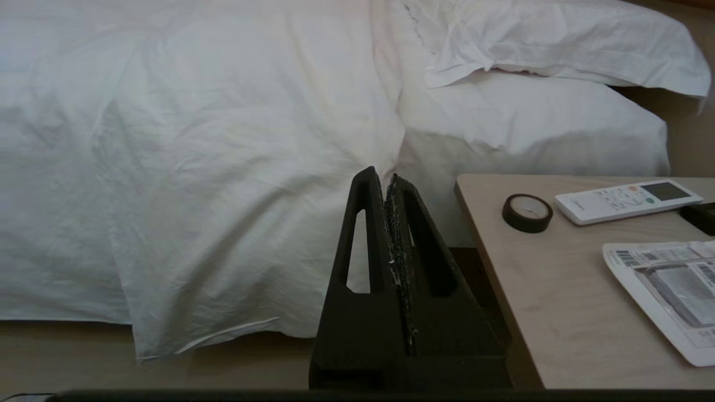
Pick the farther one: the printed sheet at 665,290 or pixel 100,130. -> pixel 100,130
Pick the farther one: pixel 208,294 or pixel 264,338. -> pixel 264,338
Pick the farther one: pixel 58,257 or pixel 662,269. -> pixel 58,257
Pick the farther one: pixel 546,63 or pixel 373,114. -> pixel 546,63
